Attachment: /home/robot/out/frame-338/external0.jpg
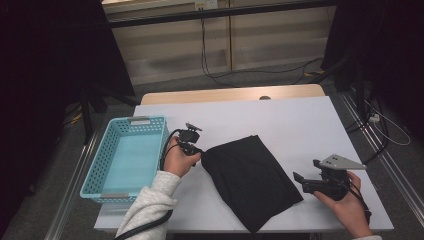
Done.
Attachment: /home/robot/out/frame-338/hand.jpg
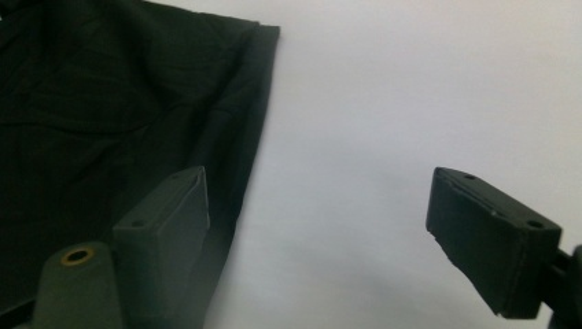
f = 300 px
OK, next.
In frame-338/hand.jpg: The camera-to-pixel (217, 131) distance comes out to 185 millimetres.
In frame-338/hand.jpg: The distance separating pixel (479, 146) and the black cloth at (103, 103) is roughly 244 millimetres.
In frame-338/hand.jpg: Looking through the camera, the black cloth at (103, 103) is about 203 millimetres away.
